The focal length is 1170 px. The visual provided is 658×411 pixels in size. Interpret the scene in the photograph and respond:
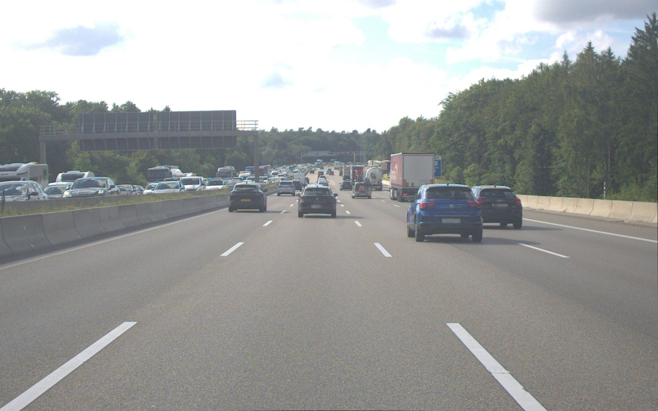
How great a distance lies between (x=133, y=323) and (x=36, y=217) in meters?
14.0

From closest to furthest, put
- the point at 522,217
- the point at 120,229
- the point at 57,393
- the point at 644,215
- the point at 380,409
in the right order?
the point at 380,409, the point at 57,393, the point at 120,229, the point at 522,217, the point at 644,215

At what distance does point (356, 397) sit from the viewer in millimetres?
8619

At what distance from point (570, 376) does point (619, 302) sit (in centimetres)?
616

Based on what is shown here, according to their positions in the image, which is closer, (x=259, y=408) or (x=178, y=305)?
(x=259, y=408)

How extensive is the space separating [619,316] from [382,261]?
387 inches

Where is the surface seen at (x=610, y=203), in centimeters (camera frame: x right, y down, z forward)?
(1305, 12, 5397)

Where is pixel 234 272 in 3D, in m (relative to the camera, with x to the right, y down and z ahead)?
(-1.60, 1.22, 20.33)

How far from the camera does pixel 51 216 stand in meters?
27.7

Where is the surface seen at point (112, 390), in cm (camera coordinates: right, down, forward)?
(-159, 140, 871)

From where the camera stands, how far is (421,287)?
57.1 ft

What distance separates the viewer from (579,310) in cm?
1431

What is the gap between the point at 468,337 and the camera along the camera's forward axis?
38.9ft

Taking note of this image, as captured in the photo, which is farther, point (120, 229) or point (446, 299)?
point (120, 229)

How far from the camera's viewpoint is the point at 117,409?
789 cm

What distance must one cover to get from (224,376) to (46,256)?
51.0 ft

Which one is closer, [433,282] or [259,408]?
[259,408]

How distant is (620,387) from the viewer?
889cm

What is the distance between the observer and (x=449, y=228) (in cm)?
2959

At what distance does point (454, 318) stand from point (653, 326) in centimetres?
220

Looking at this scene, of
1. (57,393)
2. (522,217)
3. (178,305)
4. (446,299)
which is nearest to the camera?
(57,393)

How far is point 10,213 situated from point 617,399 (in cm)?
1901

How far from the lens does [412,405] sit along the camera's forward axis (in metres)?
8.25
